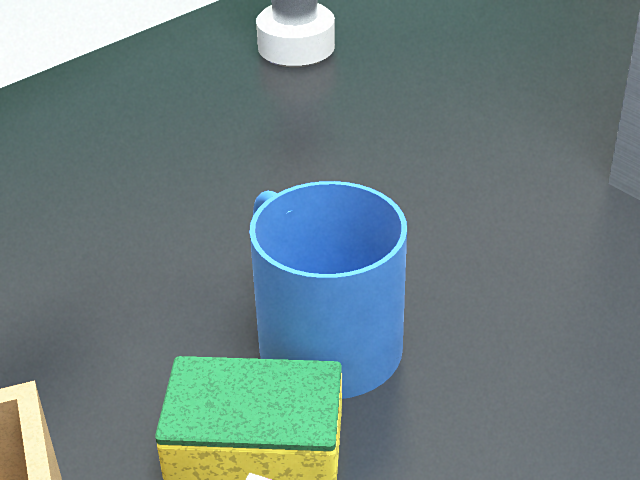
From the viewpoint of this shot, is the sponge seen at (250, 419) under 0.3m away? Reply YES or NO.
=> NO.
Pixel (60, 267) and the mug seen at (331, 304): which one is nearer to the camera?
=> mug seen at (331, 304)
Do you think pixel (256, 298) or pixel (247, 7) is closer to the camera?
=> pixel (256, 298)
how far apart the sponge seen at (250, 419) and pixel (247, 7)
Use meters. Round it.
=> 0.57
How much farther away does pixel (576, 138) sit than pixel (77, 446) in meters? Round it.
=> 0.23
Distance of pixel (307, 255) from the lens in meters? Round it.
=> 0.65
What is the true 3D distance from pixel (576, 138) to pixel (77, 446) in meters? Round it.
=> 0.46
